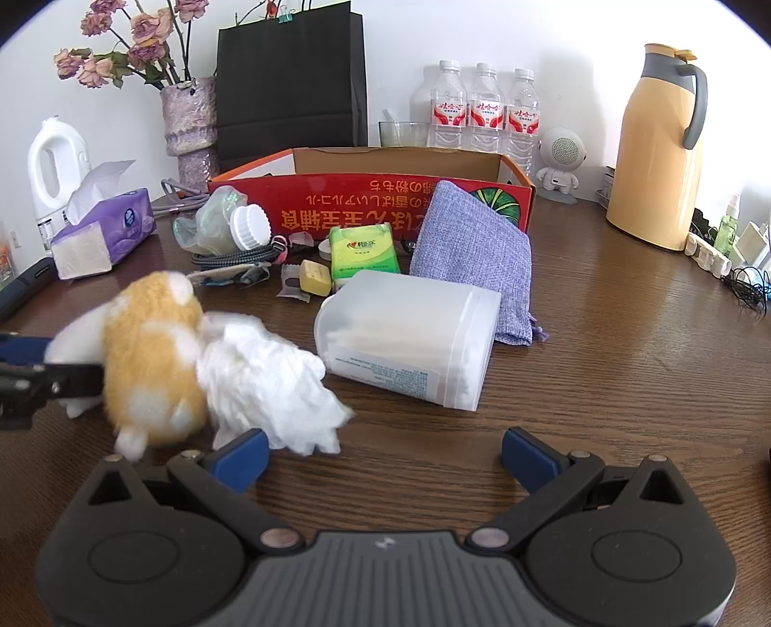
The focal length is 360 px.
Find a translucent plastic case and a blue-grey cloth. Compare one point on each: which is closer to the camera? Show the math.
Translucent plastic case: at (410, 338), depth ~ 16.5 cm
Blue-grey cloth: at (477, 261), depth ~ 24.9 cm
Depths: 16.5 < 24.9
Closer: translucent plastic case
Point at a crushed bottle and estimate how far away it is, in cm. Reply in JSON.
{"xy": [227, 224], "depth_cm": 25.4}
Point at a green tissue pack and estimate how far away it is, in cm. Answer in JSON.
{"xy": [364, 253], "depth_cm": 26.2}
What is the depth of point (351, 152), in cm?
48.1
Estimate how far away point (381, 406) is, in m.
0.180
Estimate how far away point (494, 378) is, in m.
0.195
